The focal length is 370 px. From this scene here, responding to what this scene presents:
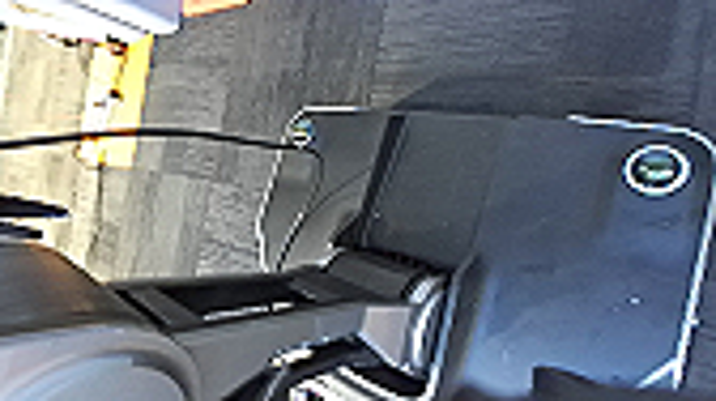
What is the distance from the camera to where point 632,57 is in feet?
2.298

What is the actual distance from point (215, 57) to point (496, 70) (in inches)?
39.49

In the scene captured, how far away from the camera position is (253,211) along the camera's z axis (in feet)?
3.846

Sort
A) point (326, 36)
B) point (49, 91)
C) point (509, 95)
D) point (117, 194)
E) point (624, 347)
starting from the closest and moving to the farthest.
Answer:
point (624, 347) < point (509, 95) < point (326, 36) < point (117, 194) < point (49, 91)

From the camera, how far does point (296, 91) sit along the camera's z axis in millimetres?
1125

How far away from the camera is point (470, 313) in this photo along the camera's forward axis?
1.669 feet

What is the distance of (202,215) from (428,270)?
1.005 m

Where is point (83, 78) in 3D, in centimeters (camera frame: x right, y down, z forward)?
(-141.3, -66.8, 197.8)

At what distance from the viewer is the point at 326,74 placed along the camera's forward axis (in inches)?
41.98

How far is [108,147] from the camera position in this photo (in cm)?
173.5

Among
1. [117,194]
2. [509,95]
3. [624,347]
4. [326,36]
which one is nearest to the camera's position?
[624,347]

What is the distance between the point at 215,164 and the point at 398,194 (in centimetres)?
85.0

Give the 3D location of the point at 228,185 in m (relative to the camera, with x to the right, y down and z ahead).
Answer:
(-0.400, -0.061, 1.244)

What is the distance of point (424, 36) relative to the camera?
94.6 cm

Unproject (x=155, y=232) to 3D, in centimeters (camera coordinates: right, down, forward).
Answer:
(-74.8, 11.1, 144.6)

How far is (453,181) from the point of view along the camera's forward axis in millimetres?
608

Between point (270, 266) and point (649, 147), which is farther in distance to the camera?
point (270, 266)

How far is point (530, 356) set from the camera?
462mm

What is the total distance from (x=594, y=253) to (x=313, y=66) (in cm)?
89.1

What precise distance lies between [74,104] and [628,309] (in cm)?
249.1

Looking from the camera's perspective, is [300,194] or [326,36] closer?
[300,194]

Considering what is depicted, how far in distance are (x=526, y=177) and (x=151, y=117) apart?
1549 mm

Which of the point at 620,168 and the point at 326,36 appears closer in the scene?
the point at 620,168
